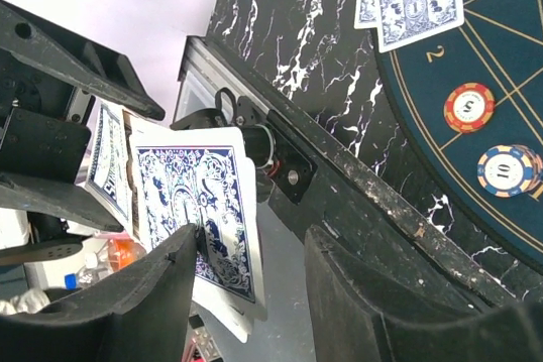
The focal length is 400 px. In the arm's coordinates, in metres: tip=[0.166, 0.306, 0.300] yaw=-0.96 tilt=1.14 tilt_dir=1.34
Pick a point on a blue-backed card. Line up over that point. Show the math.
Blue-backed card: pixel (106, 183)
Where the gripper would land: (536, 184)
Offset right in the image ≈ -0.112 m
Offset up in the image ≈ 0.010 m
Image right, in the arm's axes = (cos(yaw), sin(yaw)) = (cos(-0.96), sin(-0.96)) = (0.574, -0.819)
Image up, in the arm's axes = (-sin(yaw), cos(yaw)) = (0.819, 0.574)
Move = offset right * image right + offset up * image up = -0.112 * (0.574, -0.819) + 0.010 * (0.819, 0.574) = (-0.056, 0.097) m
Goal = tip + move = (0.166, 0.306) + (-0.056, 0.097) = (0.110, 0.403) m
Length of the move = sqrt((-0.056)^2 + 0.097^2) = 0.112 m
Already lined up (within 0.02 m)? 0.112 >= 0.02, so no
